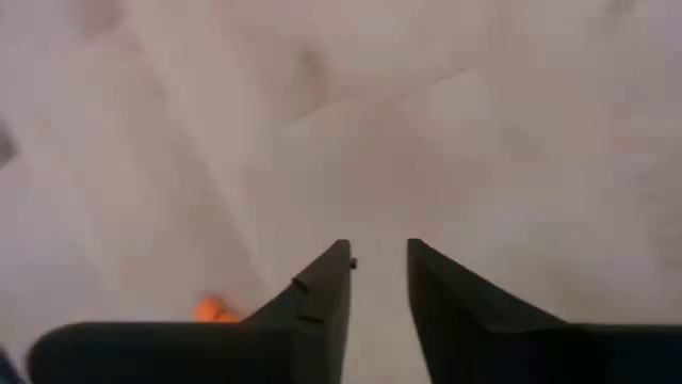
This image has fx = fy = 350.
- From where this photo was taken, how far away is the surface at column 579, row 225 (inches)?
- About 6.4 inches
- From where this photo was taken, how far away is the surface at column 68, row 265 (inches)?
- About 7.8 inches
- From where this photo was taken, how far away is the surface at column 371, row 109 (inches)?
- About 6.3 inches
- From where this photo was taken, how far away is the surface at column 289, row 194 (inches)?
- About 6.9 inches
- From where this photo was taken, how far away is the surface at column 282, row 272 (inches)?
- About 7.3 inches
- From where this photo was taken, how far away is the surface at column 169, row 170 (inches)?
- About 7.0 inches
